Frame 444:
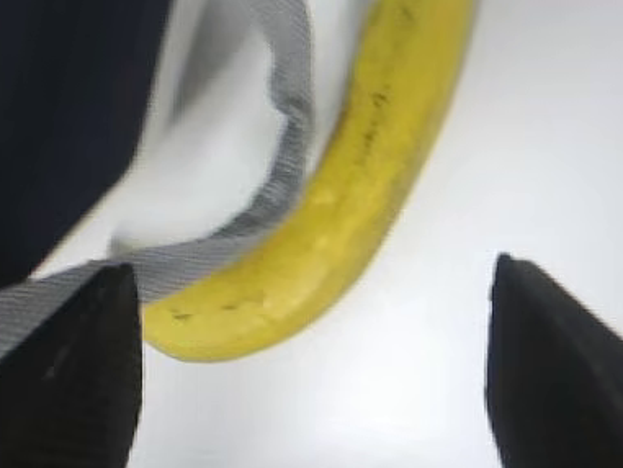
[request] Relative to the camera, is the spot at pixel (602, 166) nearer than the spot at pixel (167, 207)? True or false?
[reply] true
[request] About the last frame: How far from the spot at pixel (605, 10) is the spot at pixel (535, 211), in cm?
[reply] 9 cm
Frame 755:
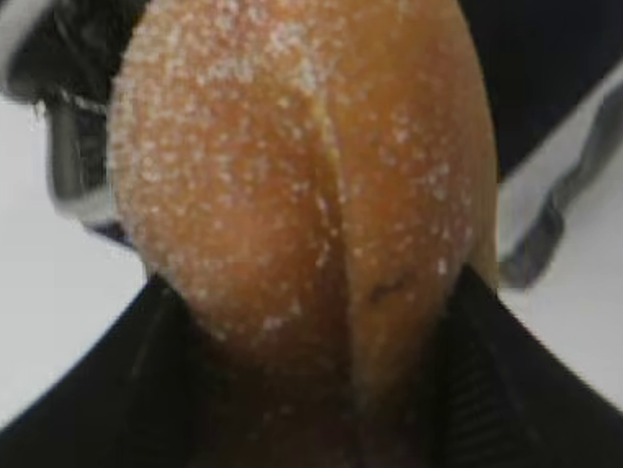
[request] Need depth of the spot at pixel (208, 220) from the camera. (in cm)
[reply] 10 cm
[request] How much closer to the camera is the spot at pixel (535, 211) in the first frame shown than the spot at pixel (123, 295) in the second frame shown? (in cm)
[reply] 5 cm
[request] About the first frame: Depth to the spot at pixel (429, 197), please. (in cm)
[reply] 34 cm
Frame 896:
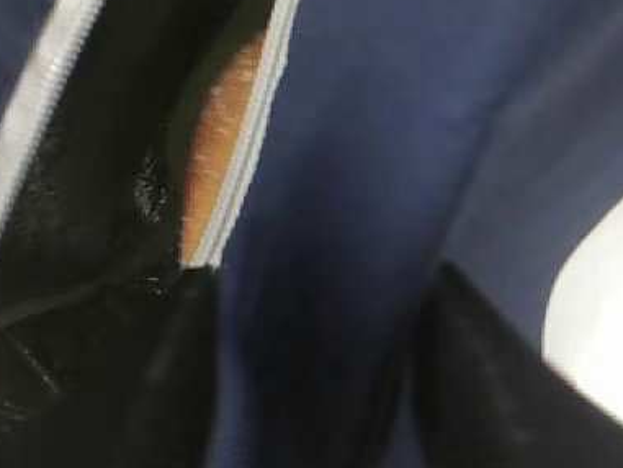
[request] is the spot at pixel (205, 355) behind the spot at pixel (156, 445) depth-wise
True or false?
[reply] true
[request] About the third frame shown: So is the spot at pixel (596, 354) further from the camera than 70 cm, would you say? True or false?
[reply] false
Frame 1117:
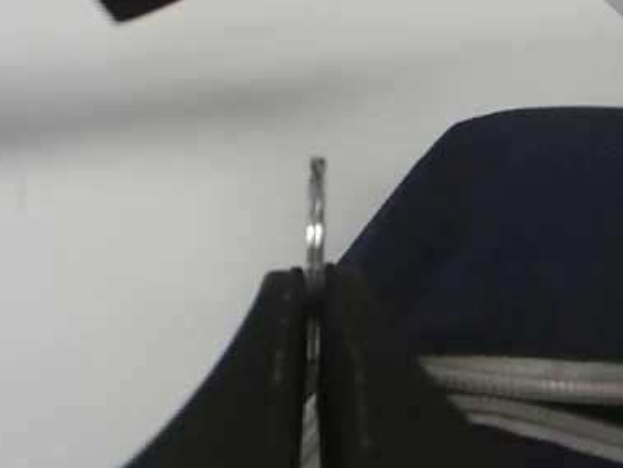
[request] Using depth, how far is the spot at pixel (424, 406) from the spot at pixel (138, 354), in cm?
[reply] 32 cm
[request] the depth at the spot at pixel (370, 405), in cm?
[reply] 8 cm
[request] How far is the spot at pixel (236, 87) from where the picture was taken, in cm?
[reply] 53 cm
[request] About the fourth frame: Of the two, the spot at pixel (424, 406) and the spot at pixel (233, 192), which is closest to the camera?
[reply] the spot at pixel (424, 406)
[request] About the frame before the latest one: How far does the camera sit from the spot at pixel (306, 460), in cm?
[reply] 12 cm
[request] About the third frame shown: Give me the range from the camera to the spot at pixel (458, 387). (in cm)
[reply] 9 cm
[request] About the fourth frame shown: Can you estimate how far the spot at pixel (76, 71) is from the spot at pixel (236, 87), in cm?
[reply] 11 cm
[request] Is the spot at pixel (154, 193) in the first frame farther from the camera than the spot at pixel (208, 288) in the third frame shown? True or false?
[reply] true
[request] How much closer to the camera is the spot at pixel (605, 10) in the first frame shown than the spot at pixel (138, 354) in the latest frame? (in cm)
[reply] 7 cm
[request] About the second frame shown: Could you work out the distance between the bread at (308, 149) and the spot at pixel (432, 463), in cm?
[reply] 5 cm
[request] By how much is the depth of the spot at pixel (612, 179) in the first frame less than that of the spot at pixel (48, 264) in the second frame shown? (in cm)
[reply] 6 cm
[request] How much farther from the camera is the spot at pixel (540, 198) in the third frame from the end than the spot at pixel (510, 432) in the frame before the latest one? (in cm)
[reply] 28 cm
